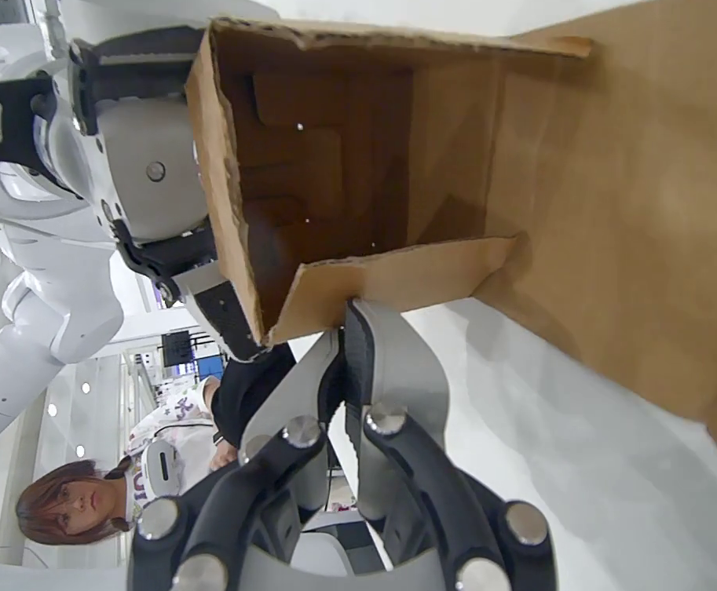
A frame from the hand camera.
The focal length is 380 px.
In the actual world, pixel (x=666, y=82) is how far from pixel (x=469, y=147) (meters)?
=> Around 0.060m.
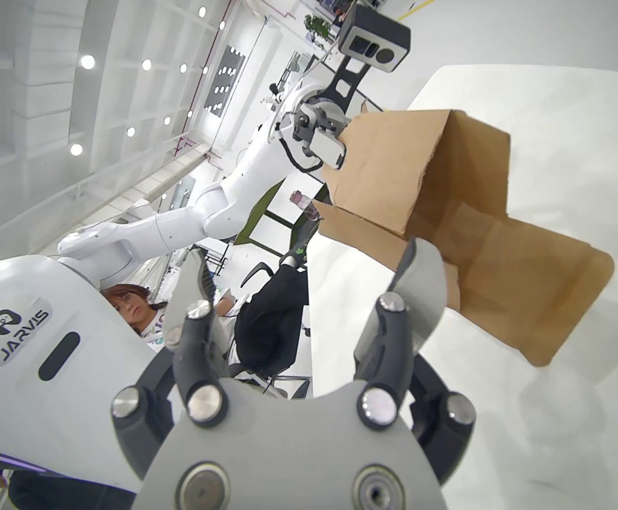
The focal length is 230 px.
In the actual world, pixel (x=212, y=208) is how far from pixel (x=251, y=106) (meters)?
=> Around 6.531m.
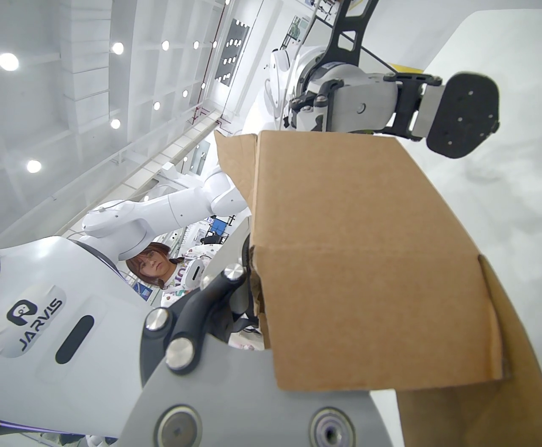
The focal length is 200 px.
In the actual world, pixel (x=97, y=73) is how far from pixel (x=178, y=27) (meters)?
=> Around 2.241m.
